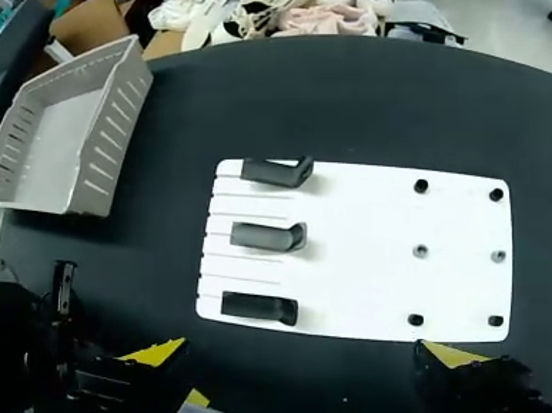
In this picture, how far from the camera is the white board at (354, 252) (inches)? Roughly 10.3in from the viewpoint.
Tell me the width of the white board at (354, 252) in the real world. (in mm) It measures about 159mm.
